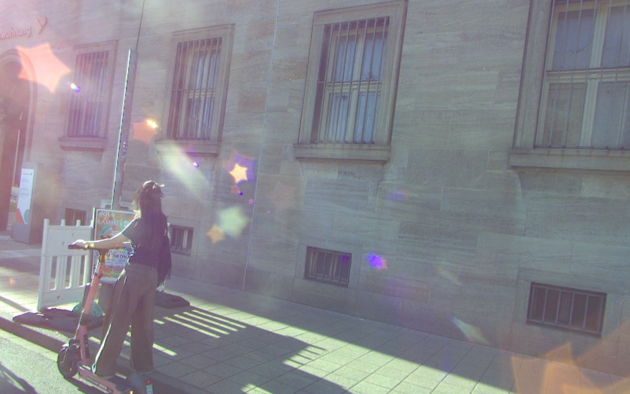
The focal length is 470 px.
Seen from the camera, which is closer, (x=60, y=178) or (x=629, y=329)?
(x=629, y=329)

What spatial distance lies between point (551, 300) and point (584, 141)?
2.04 metres

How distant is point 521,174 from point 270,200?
397 centimetres

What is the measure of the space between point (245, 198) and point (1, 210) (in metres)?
10.1

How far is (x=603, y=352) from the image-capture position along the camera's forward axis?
572 centimetres

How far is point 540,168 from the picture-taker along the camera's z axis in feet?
20.4

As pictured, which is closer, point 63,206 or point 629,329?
point 629,329

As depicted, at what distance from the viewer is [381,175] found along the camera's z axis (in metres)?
7.28

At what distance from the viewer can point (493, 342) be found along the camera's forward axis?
6.26 m

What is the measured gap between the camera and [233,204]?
8.53 m

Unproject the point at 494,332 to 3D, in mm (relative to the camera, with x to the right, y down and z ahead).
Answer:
(2385, 1742, 6283)

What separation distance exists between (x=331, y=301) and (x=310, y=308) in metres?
0.36

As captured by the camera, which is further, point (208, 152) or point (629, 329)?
point (208, 152)

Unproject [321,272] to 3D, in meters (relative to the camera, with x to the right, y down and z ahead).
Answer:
(0.10, 1.22, 7.81)

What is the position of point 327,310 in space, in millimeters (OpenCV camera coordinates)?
(194, 1748, 7422)

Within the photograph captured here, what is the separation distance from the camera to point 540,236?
6189 mm

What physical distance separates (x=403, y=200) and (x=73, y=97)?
8548 mm

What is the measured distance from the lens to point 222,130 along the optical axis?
8.83 m

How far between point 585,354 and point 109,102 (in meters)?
10.0

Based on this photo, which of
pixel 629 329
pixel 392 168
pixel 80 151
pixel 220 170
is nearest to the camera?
pixel 629 329

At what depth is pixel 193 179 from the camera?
9.07 meters

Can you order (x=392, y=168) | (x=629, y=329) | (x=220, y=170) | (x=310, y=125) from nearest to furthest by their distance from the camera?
1. (x=629, y=329)
2. (x=392, y=168)
3. (x=310, y=125)
4. (x=220, y=170)

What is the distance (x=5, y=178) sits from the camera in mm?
13967
